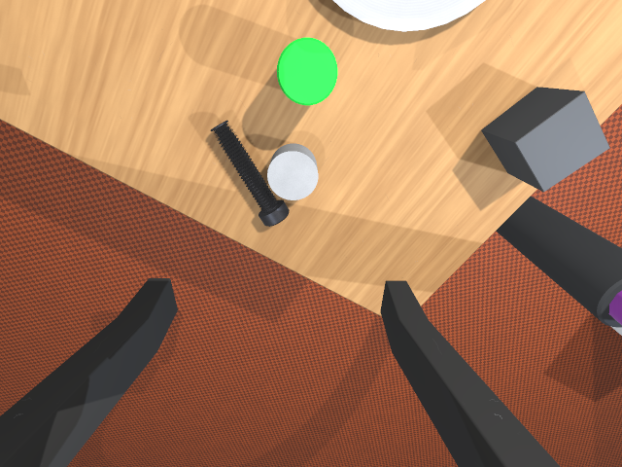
What's the camera depth reading for the block seen at (546, 136)?
A. 18 cm
B. 12 cm
C. 27 cm
Answer: C. 27 cm
Is the separation between the cylinder seen at (293, 172) and the camera under 10 cm?
A. Yes
B. No
Answer: B. No
What is the Euclidean distance between the cylinder seen at (293, 172) and the block seen at (546, 136)?
A. 13 cm
B. 60 cm
C. 22 cm
D. 36 cm
Answer: C. 22 cm
